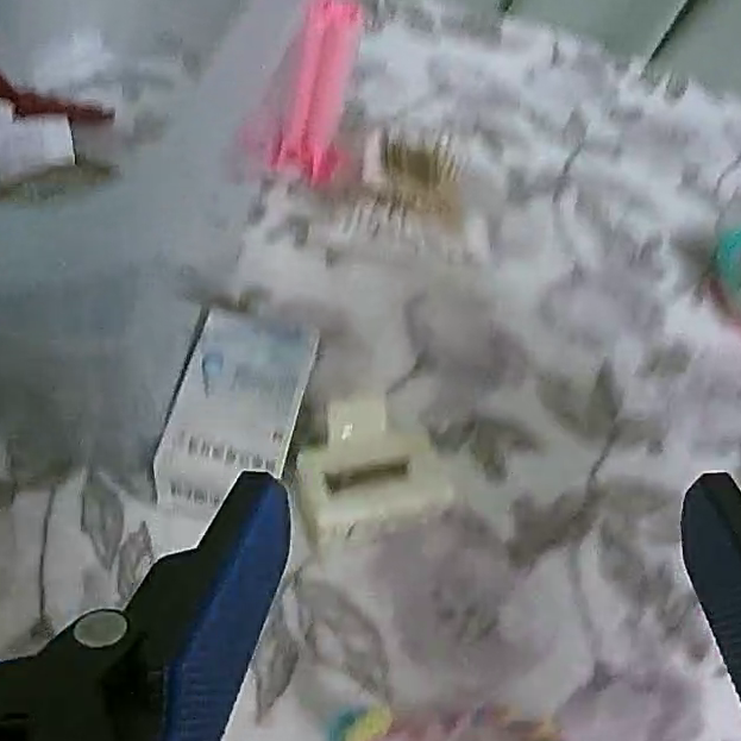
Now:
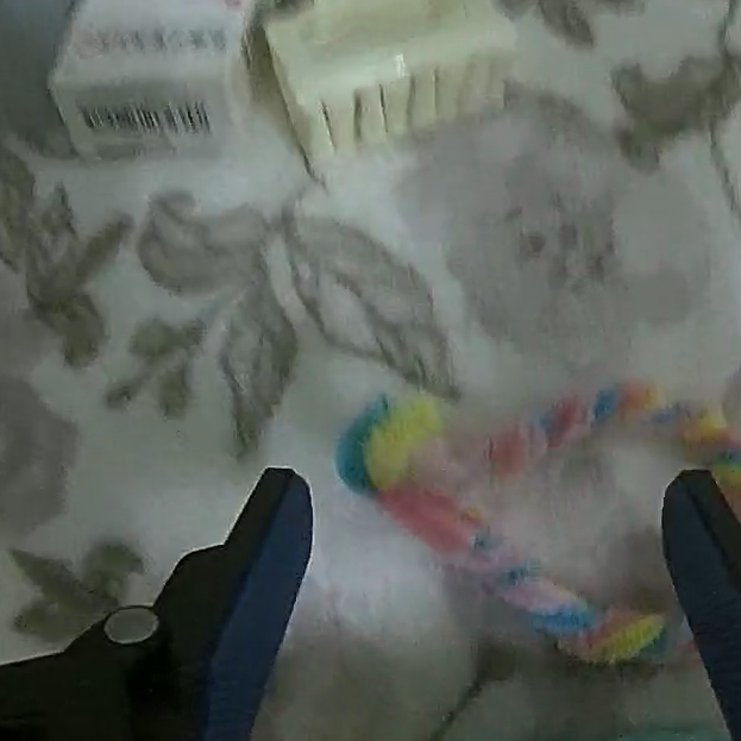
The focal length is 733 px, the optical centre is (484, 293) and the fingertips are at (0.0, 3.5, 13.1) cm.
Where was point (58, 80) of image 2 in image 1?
[159, 461]
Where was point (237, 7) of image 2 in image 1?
[281, 441]
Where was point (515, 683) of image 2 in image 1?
out of view
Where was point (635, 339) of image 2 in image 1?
[503, 677]
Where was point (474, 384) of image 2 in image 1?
[402, 694]
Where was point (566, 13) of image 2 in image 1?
[490, 454]
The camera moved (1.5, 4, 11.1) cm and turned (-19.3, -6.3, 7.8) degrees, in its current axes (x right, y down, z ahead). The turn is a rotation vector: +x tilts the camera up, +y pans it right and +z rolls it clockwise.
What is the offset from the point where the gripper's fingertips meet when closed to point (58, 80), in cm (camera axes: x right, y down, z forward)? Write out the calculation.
Match in image 1: (159, 461)
Lens distortion: too large to triangulate
Estimated depth ~ 14.2 cm
Right of the camera ~ -9.8 cm
Down from the camera ~ -4.9 cm
Offset = (right, down, depth) - fingertips = (-9.8, -4.9, 14.2) - (0.0, 3.5, 13.1) = (-9.8, -8.4, 1.1) cm
Between the fingers? no
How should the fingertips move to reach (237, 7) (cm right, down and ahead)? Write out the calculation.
Match in image 1: (281, 441)
Lens distortion: too large to triangulate
Estimated depth ~ 15.2 cm
Right of the camera ~ -5.7 cm
Down from the camera ~ -6.6 cm
Offset = (right, down, depth) - fingertips = (-5.7, -6.6, 15.2) - (0.0, 3.5, 13.1) = (-5.7, -10.1, 2.1) cm
Between the fingers? no
